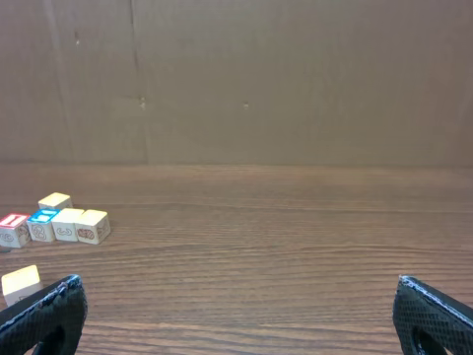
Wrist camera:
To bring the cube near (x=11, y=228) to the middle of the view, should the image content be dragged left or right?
Right.
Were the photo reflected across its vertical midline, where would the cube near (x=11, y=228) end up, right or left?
Right.
